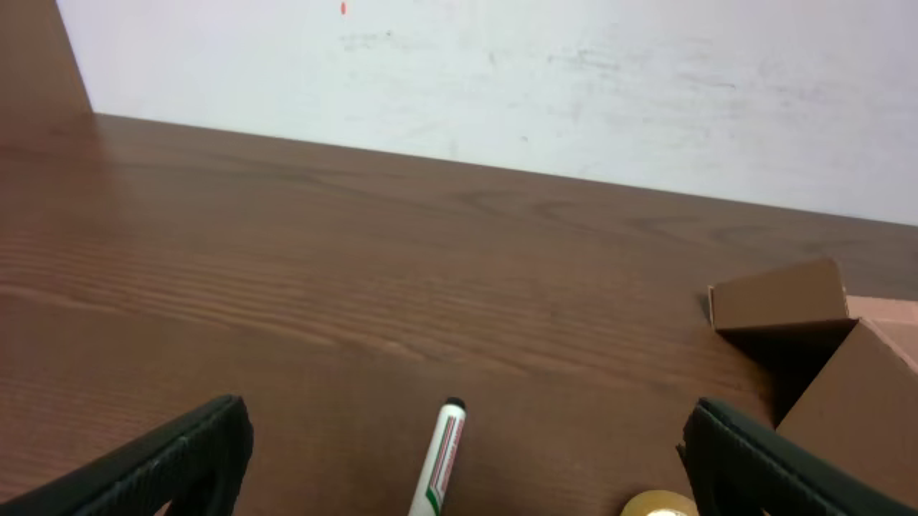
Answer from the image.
**How far from the tips of my gripper is the white whiteboard marker seen at (451, 420)?**
About 184 millimetres.

